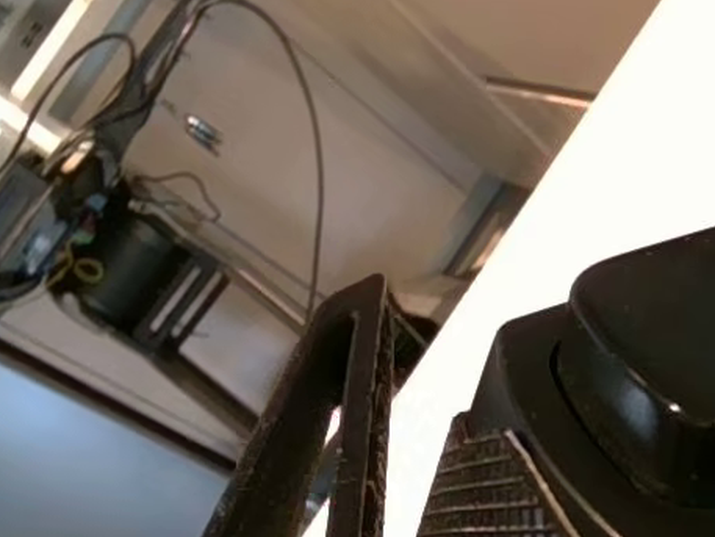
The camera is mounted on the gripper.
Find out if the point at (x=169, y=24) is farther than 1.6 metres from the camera Nope.
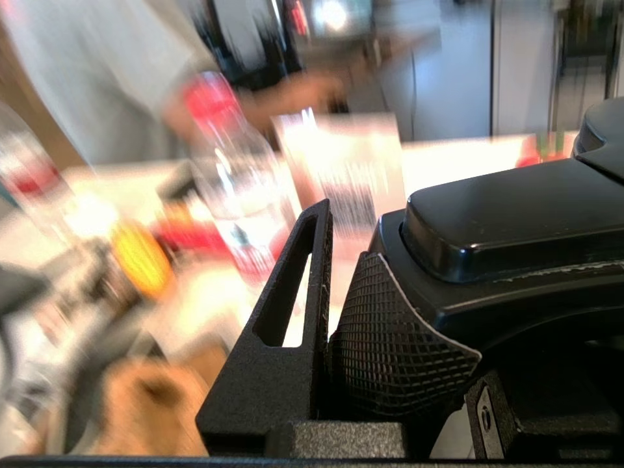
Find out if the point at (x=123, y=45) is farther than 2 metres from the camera Nope.
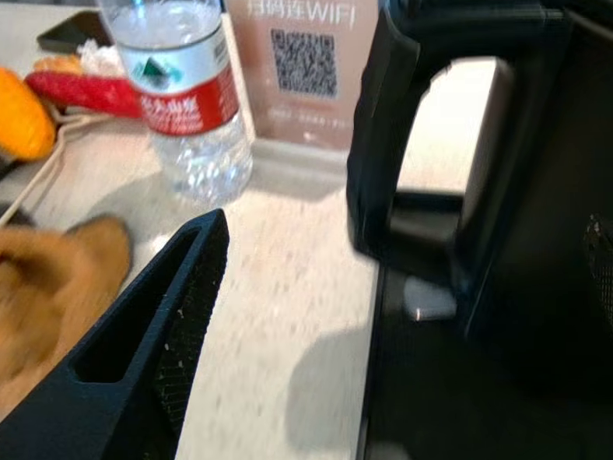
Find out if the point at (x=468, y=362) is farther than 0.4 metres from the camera Nope.
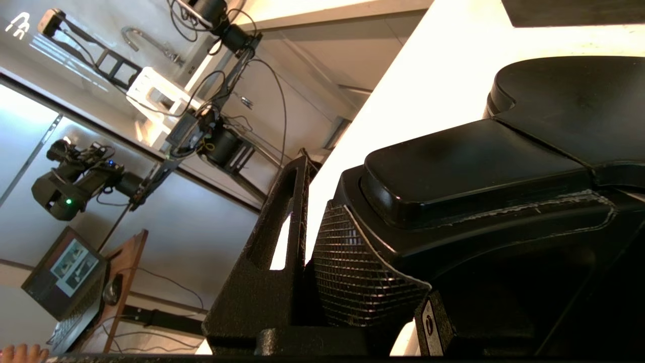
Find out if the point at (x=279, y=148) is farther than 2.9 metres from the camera Nope.
